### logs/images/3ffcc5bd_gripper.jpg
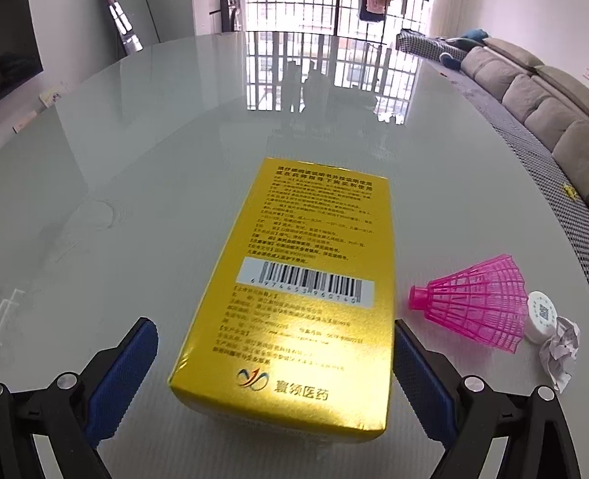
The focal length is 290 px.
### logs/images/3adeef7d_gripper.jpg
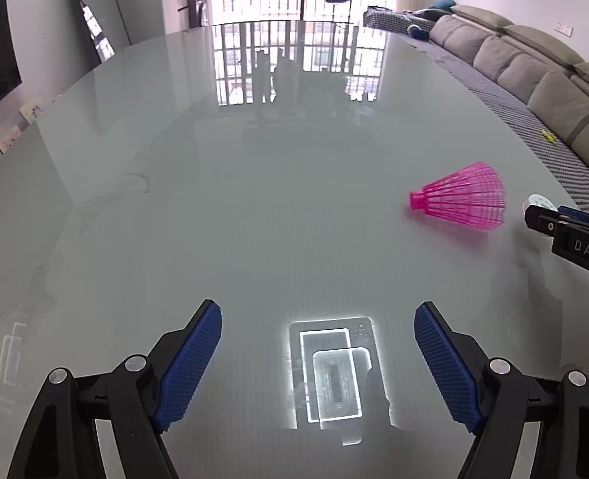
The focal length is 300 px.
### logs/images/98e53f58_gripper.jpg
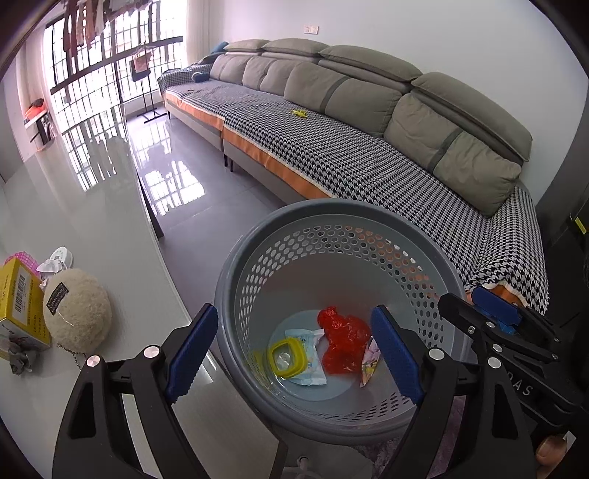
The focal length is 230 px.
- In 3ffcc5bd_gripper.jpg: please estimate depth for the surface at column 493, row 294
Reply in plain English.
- The surface at column 493, row 294 appears at a camera distance of 0.142 m.
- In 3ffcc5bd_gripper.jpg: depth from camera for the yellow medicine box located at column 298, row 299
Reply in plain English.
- The yellow medicine box located at column 298, row 299 is at a depth of 0.101 m.
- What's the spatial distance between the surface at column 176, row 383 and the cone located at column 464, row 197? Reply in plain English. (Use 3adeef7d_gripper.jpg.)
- The actual distance between the surface at column 176, row 383 and the cone located at column 464, row 197 is close to 0.217 m.
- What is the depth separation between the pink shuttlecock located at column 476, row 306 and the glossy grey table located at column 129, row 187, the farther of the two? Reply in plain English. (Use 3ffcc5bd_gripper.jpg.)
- Relative to the camera, the glossy grey table located at column 129, row 187 is deeper than the pink shuttlecock located at column 476, row 306 by 0.087 m.
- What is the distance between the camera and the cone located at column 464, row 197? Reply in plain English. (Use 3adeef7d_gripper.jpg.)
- The depth of the cone located at column 464, row 197 is 0.198 m.
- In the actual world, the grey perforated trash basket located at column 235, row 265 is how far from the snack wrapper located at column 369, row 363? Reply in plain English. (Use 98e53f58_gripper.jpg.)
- Measured point to point, the grey perforated trash basket located at column 235, row 265 and the snack wrapper located at column 369, row 363 are 0.263 m apart.
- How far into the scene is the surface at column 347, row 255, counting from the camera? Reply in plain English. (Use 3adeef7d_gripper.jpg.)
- The camera's distance to the surface at column 347, row 255 comes out to 0.197 m.
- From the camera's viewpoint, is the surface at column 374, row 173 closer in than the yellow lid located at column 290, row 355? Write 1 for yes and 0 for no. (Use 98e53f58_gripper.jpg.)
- 0
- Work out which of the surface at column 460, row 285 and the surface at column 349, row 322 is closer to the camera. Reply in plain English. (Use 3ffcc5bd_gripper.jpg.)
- The surface at column 460, row 285 and the surface at column 349, row 322 differ in depth, and the closer of them is the surface at column 349, row 322.
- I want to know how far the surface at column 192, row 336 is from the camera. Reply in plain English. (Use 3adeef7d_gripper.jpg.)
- The surface at column 192, row 336 is at a depth of 0.091 m.
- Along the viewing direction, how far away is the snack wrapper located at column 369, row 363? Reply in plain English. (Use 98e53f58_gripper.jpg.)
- The snack wrapper located at column 369, row 363 lies at roughly 0.310 m from the camera.
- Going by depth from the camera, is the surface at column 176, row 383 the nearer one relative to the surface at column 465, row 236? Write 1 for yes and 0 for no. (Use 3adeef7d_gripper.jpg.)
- 1
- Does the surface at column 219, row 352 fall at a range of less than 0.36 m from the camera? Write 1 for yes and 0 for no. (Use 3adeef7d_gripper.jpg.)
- 1
